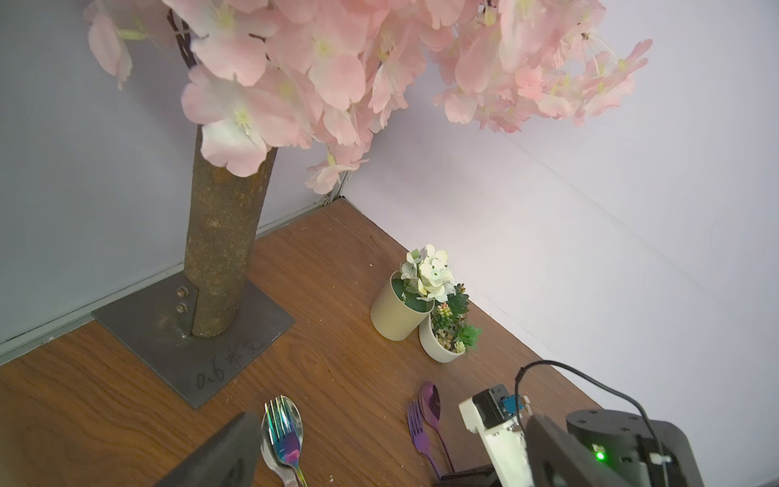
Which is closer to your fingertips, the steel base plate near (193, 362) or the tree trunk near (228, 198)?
the tree trunk
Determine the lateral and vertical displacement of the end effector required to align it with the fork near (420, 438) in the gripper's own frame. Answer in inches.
right 1.6 in; down 10.6 in
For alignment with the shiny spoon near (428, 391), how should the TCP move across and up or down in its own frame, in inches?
right 2.2 in; down 9.8 in
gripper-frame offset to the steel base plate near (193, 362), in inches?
left 8.1 in; down 5.1 in; forward 5.9 in
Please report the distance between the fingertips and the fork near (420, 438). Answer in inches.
around 12.5 in
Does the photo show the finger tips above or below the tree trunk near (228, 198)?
below
